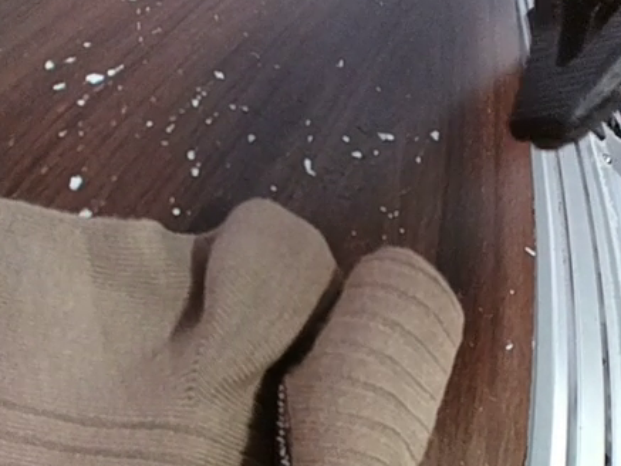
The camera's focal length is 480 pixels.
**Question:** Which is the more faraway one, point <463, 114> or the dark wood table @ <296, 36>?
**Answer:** Point <463, 114> sits farther back.

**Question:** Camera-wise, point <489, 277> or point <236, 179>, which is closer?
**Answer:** Point <236, 179> is closest.

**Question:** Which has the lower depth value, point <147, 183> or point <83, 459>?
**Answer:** Point <83, 459> is closest.

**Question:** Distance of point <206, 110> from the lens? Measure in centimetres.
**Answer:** Somewhere near 14.9 centimetres.

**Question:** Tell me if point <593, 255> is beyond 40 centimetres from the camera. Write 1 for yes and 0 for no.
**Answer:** 0

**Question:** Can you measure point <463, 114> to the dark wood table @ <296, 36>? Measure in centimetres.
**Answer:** Somewhere around 9.6 centimetres.

